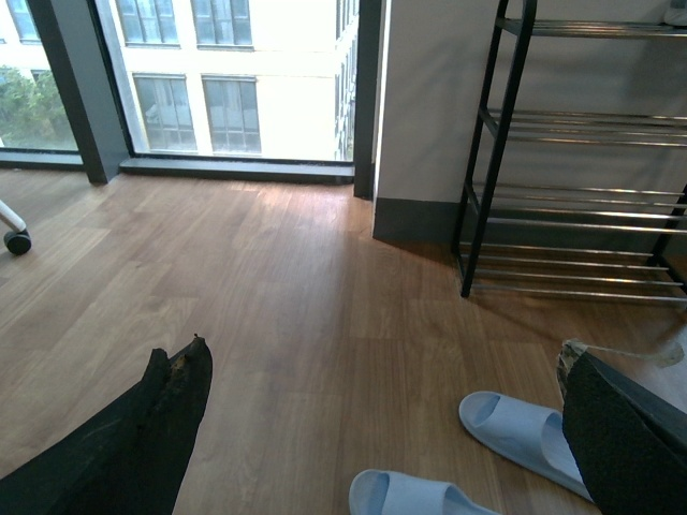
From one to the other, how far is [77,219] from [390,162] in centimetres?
87.2

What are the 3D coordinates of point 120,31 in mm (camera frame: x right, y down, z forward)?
(-766, -799, 1462)

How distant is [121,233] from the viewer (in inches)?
44.28

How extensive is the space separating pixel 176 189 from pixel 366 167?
61.3cm

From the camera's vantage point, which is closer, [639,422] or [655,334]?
[639,422]

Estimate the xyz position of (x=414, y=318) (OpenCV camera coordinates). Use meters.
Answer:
(0.143, 0.109, 0.857)

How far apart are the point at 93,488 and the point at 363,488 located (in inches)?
22.35

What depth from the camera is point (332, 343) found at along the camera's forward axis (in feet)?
2.609

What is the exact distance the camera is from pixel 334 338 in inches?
31.73

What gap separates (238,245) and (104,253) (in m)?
0.321

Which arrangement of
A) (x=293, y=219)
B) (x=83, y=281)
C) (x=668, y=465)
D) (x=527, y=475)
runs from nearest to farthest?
(x=668, y=465), (x=527, y=475), (x=83, y=281), (x=293, y=219)

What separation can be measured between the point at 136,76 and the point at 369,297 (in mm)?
1285

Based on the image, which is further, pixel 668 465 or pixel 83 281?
pixel 83 281

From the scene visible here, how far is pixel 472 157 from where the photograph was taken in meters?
1.006

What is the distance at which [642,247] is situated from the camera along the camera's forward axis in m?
1.123

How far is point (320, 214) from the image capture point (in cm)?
124.4

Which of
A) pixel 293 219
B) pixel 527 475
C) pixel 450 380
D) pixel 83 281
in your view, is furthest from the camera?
pixel 293 219

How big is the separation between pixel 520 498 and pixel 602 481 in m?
0.589

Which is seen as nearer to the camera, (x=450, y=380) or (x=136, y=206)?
(x=450, y=380)

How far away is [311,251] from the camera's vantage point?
106.8 centimetres

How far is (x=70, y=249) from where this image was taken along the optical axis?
3.452 feet

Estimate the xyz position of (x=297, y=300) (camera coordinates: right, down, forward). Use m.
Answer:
(-0.095, 0.078, 0.897)

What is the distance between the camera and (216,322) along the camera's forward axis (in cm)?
83.7
